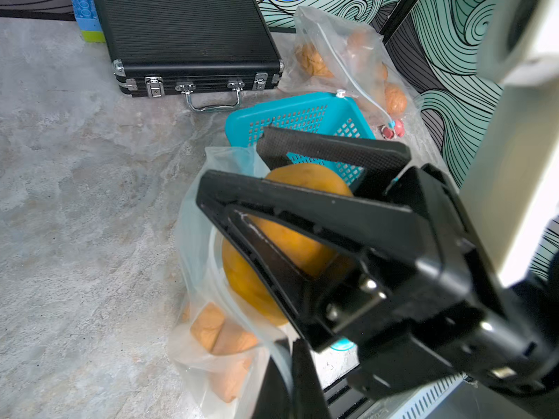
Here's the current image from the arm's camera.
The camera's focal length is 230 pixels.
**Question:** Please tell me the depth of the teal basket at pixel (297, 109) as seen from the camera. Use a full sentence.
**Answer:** Relative to the camera, the teal basket at pixel (297, 109) sits at a depth of 0.414 meters.

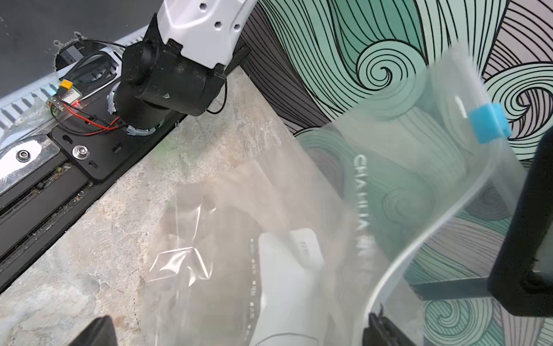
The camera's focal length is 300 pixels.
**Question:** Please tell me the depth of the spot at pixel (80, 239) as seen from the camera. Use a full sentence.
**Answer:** Relative to the camera, the spot at pixel (80, 239) sits at a depth of 0.288 meters.

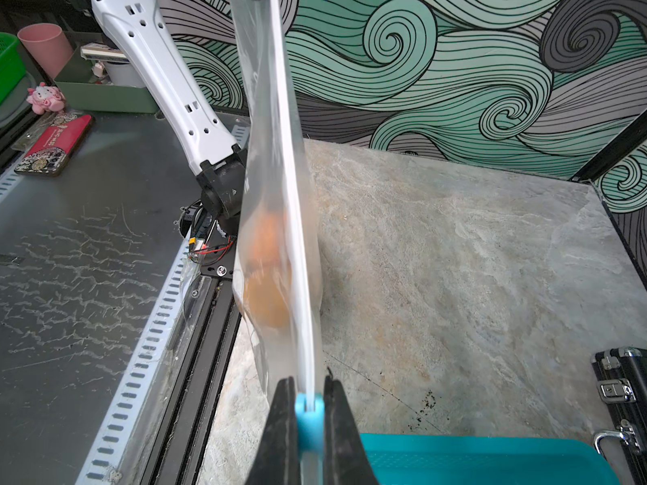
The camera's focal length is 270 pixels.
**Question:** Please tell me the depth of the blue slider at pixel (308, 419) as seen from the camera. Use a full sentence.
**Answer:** Relative to the camera, the blue slider at pixel (308, 419) sits at a depth of 0.079 meters.

